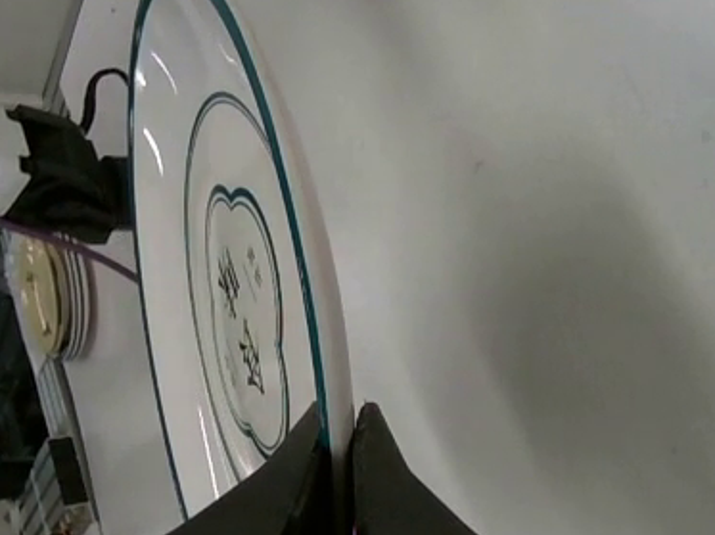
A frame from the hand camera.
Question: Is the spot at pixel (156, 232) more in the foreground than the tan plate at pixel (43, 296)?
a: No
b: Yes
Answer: b

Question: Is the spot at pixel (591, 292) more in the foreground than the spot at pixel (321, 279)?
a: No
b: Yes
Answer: a

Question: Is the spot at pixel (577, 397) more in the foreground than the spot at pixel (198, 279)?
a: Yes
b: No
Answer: b

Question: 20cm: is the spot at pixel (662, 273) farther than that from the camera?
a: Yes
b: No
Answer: a

